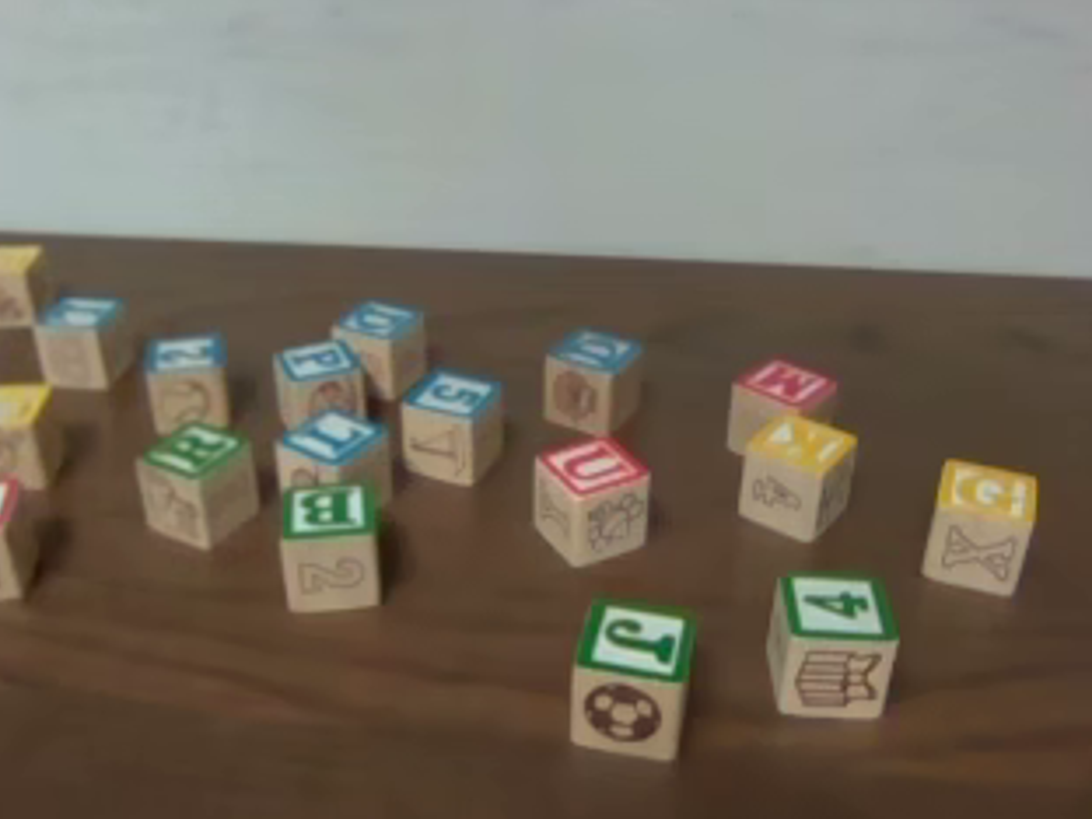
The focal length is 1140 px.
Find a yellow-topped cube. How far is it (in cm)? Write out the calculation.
Location: (985, 495)
Endpoints: (970, 585), (994, 472)
Apparent span = sqrt((994 - 970)**2 + (585 - 472)**2) = 116 px
Real span ~ 3.9 cm
Distance = focal length * real span / apparent span = 1140 * 3.9 / 116 = 38.3 cm
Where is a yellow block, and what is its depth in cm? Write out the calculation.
Location: (799, 442)
Endpoints: (765, 431), (845, 457)
Apparent span = sqrt((845 - 765)**2 + (457 - 431)**2) = 84 px
Real span ~ 2.9 cm
Distance = focal length * real span / apparent span = 1140 * 2.9 / 84 = 39.4 cm
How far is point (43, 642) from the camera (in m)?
0.362
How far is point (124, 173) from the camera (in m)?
0.636
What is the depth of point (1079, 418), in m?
0.474
